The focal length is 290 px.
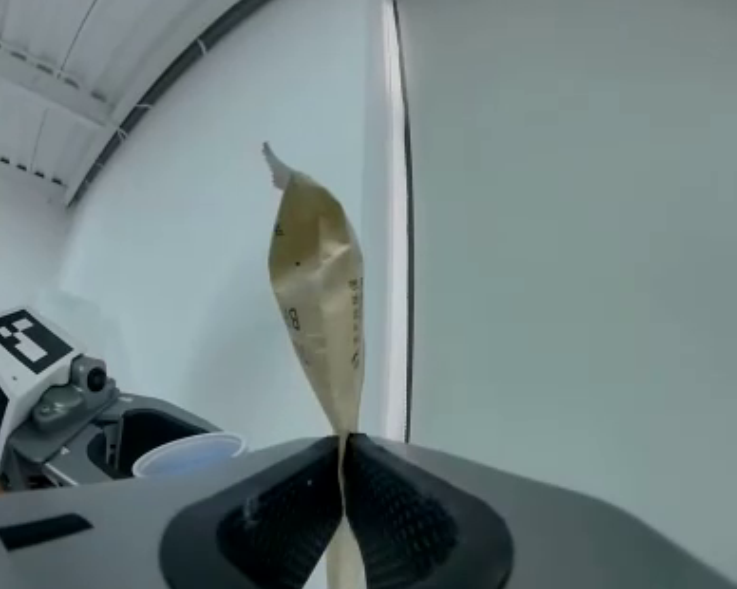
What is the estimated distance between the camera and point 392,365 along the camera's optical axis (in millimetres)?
473

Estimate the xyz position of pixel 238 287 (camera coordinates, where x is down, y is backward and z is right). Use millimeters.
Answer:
(-12, -506, -244)

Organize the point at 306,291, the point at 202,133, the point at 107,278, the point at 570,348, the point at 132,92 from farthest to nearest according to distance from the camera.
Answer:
the point at 132,92, the point at 107,278, the point at 202,133, the point at 570,348, the point at 306,291

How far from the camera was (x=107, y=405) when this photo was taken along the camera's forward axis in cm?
16.0

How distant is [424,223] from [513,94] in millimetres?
367

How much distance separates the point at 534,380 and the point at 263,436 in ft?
1.410

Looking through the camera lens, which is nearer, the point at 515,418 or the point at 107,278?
the point at 515,418

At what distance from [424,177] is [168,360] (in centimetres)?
70.4

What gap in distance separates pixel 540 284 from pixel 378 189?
31.6 cm

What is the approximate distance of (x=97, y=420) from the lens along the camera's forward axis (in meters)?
0.149

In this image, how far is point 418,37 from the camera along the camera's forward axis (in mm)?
676

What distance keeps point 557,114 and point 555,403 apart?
0.543m

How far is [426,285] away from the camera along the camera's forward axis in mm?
515

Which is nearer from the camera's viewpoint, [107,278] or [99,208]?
[107,278]

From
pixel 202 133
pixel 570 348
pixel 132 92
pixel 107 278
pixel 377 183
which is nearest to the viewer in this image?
pixel 570 348

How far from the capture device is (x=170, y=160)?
875 mm

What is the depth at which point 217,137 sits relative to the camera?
71.7 centimetres

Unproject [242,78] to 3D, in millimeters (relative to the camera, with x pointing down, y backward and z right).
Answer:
(-718, -764, -409)

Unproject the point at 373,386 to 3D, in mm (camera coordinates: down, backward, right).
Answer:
(138, -418, 8)

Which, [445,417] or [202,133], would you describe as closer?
[445,417]

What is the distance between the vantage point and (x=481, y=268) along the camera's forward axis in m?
0.482

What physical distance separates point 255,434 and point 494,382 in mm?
389

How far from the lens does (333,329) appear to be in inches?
3.73
